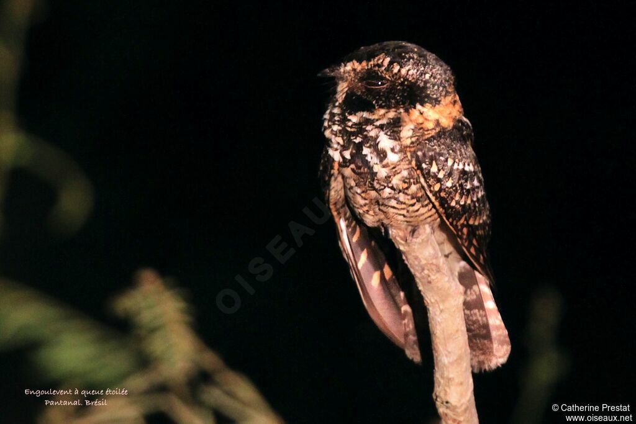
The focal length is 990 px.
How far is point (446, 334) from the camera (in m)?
0.450
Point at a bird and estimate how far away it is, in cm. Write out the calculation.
Pixel: (408, 189)
Edge pixels: (370, 46), (474, 369)
Size in the image = √((474 − 370)² + (369 − 46)²) = 339 px
Physical size ≈ 16.2 cm
Distance = focal length × physical size / size in the image = 990 × 16.2 / 339 = 47.3 cm
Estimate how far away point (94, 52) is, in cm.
57.9
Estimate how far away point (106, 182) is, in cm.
60.6
